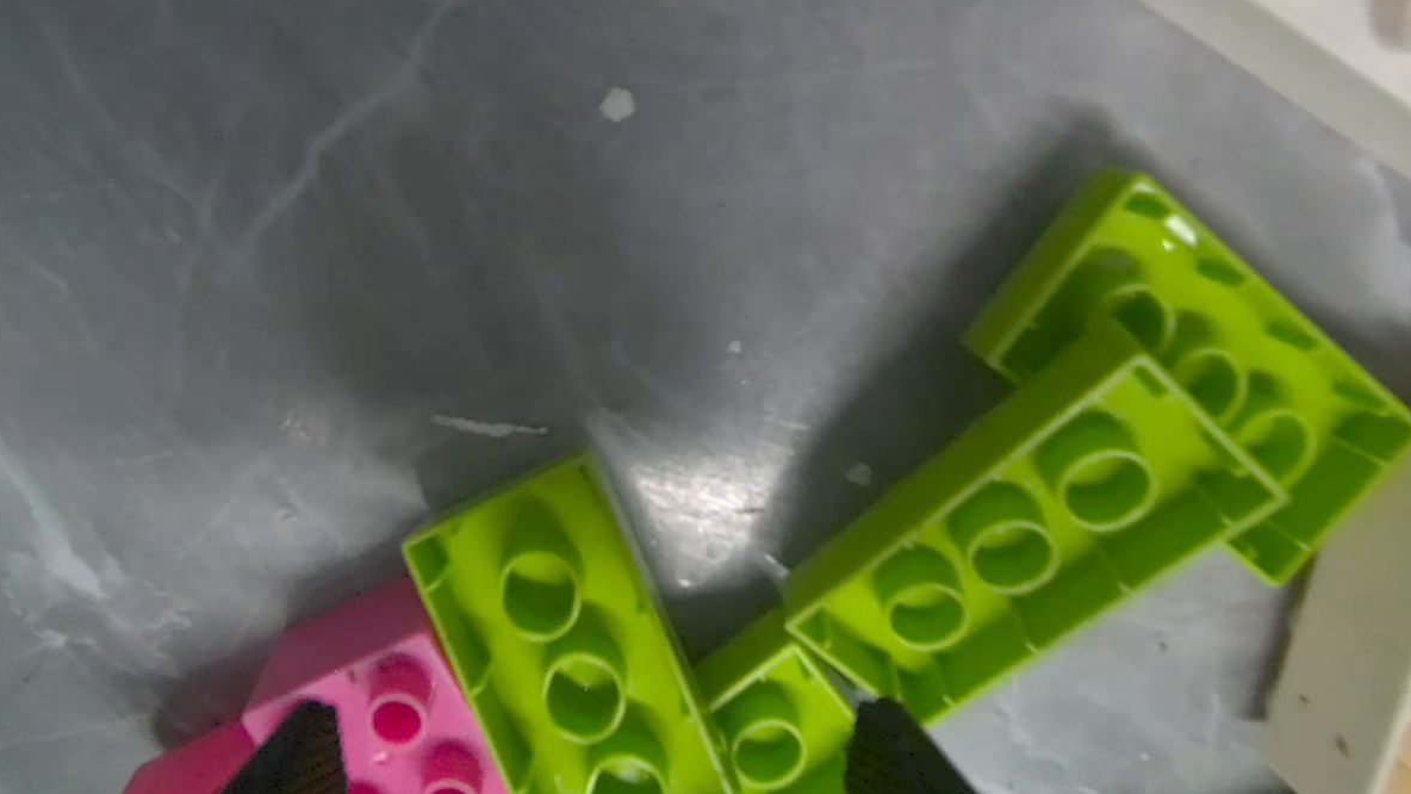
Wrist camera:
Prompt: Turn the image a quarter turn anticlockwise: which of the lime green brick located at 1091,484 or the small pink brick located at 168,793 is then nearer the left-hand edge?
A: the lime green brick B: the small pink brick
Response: A

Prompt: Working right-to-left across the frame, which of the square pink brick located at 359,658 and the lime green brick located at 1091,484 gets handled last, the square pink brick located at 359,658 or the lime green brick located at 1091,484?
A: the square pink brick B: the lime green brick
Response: A

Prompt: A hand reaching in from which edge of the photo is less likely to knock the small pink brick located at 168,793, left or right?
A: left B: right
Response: B

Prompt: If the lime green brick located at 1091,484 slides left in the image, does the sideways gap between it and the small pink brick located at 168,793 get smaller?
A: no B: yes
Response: B

